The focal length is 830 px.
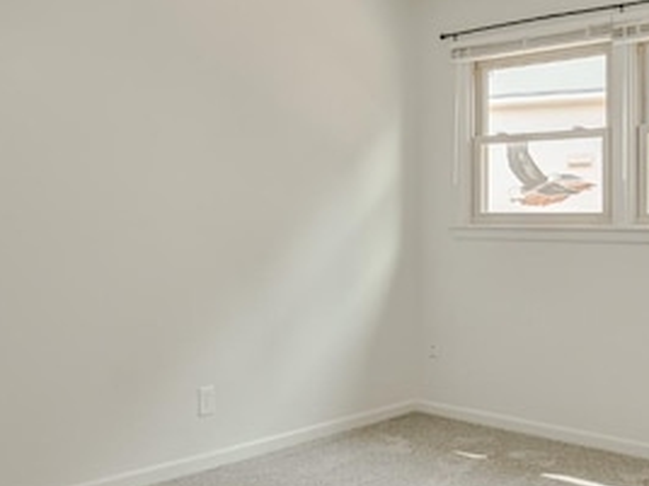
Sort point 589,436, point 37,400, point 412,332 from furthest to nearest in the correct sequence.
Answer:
1. point 412,332
2. point 589,436
3. point 37,400

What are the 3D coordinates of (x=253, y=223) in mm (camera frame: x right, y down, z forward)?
(-322, -93, 3902)

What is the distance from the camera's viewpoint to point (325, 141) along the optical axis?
13.8ft

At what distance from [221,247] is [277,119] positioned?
0.69 meters

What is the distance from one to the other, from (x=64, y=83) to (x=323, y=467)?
1.93m

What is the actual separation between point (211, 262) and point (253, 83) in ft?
2.82

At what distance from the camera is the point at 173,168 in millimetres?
3622

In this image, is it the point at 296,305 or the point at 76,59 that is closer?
the point at 76,59

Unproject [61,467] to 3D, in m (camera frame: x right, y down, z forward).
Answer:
(-1.00, 0.86, 3.32)

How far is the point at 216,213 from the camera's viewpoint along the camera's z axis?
3.77 m

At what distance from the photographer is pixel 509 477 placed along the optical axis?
3494mm

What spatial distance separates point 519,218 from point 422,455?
1328 mm

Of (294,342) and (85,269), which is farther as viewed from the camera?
(294,342)

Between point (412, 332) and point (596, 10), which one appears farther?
point (412, 332)

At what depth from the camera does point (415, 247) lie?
15.4 ft

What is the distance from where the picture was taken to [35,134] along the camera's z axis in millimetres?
3224

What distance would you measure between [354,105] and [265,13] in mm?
704

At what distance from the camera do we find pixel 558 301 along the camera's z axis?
13.2 ft

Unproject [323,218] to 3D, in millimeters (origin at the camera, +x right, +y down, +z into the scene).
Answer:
(4, -125, 4193)

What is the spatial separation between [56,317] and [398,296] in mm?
1932

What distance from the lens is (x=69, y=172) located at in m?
3.32

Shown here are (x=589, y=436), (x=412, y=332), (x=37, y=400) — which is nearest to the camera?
(x=37, y=400)

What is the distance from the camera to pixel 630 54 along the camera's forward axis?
12.2 ft
